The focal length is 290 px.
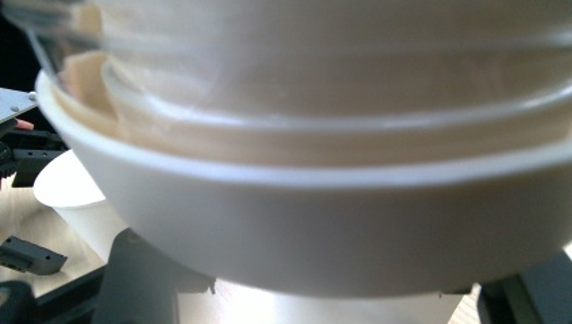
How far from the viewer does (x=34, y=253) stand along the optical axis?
0.211m

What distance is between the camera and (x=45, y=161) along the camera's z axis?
0.261m

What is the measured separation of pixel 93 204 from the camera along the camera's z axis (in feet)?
0.559

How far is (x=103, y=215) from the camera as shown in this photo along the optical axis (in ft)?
0.573

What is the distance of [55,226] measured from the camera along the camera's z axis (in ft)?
0.898

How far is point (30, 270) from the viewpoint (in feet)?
0.694

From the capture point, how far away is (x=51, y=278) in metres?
0.226
